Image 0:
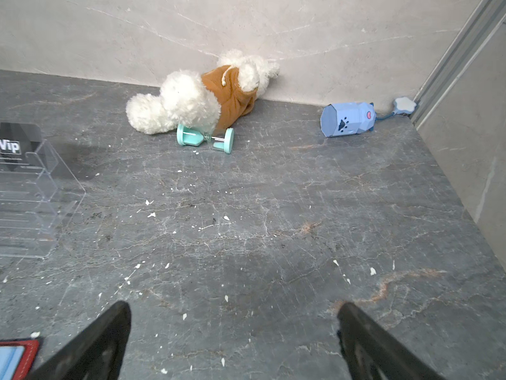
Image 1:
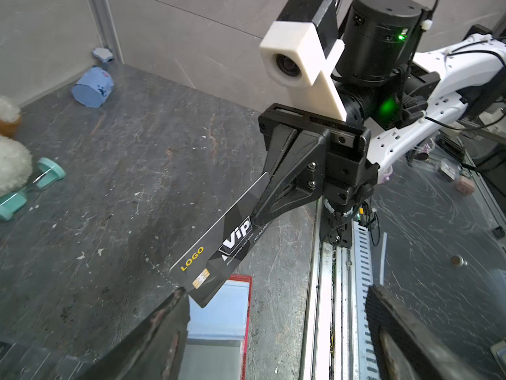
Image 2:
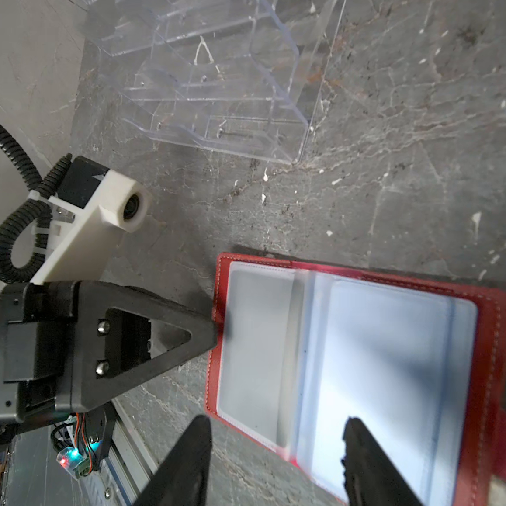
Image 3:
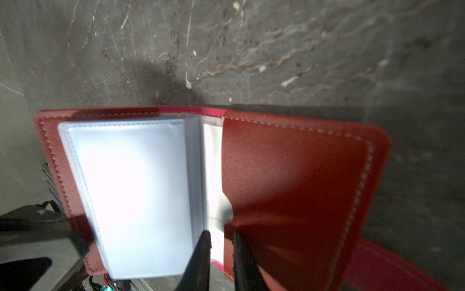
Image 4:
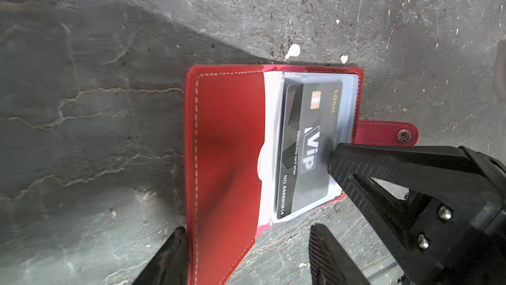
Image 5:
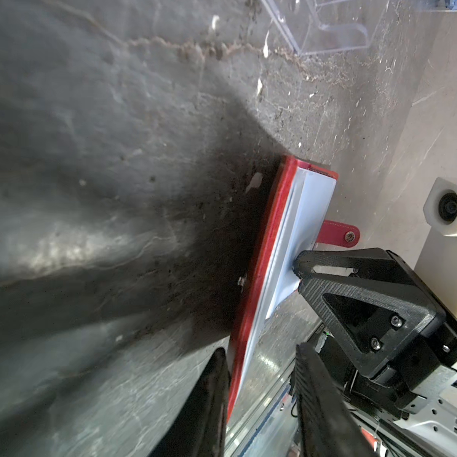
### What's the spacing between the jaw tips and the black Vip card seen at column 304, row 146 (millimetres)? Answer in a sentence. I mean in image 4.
The gap is 77 mm.

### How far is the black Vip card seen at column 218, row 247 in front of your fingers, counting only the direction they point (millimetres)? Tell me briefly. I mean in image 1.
Something like 46 mm.

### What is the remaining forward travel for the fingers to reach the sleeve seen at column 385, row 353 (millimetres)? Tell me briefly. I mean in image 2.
36 mm ahead.

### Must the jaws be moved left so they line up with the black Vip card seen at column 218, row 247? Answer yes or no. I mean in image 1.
yes

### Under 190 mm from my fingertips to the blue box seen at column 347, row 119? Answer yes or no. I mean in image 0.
no

